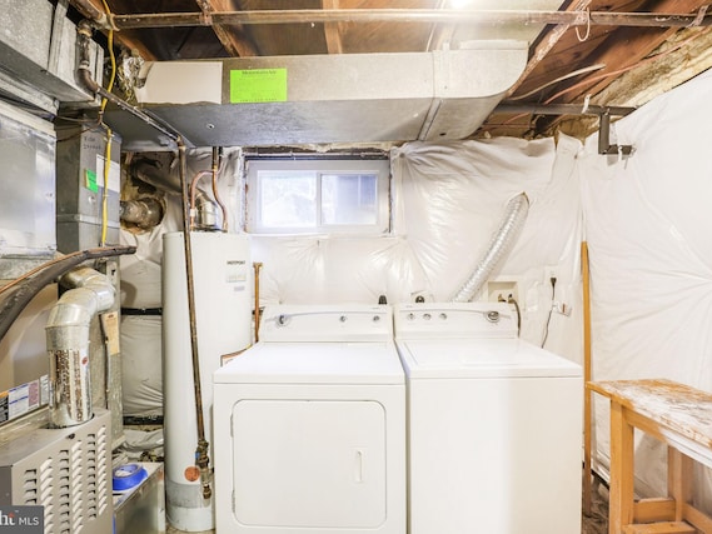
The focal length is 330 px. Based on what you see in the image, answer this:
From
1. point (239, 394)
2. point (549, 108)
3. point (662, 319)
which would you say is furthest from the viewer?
point (549, 108)

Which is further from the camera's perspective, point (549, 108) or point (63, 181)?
point (549, 108)

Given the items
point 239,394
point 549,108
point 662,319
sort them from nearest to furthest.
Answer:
point 239,394 → point 662,319 → point 549,108

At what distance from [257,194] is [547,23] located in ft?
6.33

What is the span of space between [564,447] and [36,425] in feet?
6.57

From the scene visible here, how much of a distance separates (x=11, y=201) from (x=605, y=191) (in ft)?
9.91

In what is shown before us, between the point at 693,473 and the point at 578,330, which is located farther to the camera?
the point at 578,330

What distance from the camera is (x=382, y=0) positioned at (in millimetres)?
1452

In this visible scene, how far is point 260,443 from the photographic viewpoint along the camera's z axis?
1363 millimetres

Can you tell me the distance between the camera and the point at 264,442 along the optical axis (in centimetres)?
136

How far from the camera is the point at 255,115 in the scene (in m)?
1.68

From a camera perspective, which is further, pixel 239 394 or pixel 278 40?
pixel 278 40

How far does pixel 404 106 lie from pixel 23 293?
67.7 inches

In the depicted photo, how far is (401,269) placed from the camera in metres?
2.30

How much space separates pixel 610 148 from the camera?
1.85 meters

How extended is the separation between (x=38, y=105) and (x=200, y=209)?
29.9 inches

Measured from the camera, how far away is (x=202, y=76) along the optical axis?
157 centimetres

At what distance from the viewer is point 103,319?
1.66 meters

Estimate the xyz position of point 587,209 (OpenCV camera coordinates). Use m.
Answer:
(1.52, -0.38, 2.17)

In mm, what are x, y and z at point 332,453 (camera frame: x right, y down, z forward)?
(-96, 753, 1342)

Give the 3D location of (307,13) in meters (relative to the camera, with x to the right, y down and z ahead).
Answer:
(-0.20, -1.02, 1.34)

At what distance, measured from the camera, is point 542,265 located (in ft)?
7.50

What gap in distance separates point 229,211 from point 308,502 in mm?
1778
